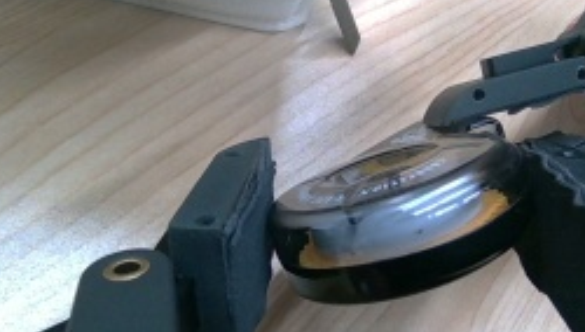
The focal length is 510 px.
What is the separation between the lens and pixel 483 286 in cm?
15.1

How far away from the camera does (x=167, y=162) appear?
140 millimetres

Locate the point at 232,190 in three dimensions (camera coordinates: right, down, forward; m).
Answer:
(-0.009, 0.004, 0.077)

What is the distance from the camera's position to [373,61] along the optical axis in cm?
18.1

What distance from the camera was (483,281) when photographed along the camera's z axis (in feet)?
0.496

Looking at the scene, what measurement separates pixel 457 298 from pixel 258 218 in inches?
3.48

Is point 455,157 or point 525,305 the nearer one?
point 455,157

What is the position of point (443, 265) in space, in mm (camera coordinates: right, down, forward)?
(24, 16, 80)

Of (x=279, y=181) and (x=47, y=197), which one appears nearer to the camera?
(x=47, y=197)

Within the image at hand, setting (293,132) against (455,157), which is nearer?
(455,157)

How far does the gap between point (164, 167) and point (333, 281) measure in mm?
73

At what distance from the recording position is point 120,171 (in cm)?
13.5

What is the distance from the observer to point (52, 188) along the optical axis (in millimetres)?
129

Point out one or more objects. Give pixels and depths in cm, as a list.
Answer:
- round black compact (401, 211): 8.4 cm

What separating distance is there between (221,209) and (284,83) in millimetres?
99

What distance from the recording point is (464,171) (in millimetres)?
87

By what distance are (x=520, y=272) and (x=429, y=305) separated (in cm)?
3.7

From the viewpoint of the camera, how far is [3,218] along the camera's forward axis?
122mm
